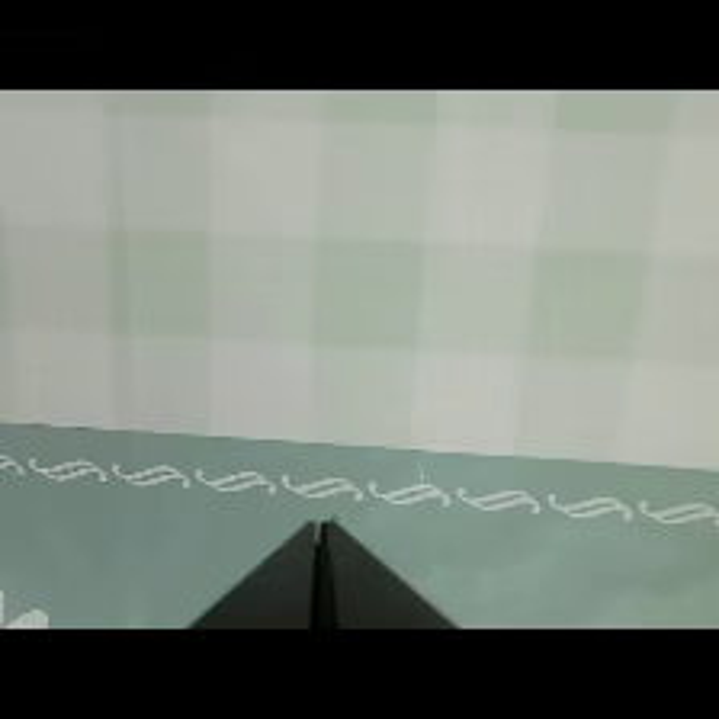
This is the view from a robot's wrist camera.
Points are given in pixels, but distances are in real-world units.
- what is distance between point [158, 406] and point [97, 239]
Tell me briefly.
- 0.072 m
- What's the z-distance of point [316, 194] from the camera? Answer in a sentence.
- Point [316, 194] sits about 0.281 m away.
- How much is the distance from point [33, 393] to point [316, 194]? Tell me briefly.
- Looks like 0.147 m.
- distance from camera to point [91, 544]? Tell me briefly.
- Looks like 0.338 m.
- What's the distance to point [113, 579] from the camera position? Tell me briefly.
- Approximately 0.342 m.
